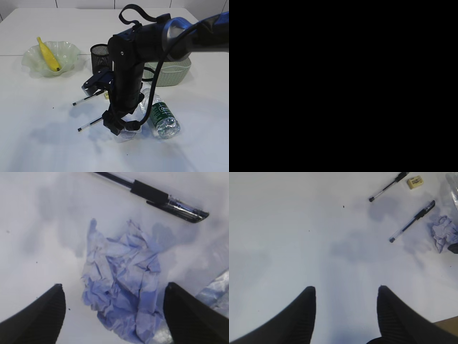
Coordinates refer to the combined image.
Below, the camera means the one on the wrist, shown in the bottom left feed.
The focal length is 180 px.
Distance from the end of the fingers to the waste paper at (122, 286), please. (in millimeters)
11
